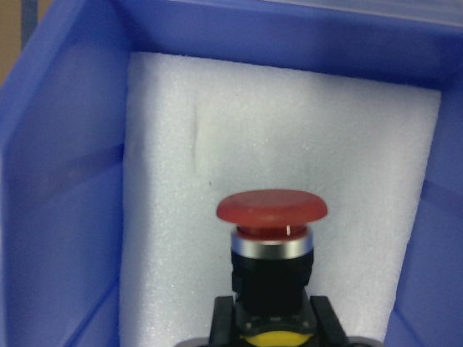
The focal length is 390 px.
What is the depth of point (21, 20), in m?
0.23
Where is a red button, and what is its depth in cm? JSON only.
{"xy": [272, 209], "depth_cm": 13.9}
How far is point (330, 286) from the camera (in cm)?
23.6
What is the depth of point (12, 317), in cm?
13.2
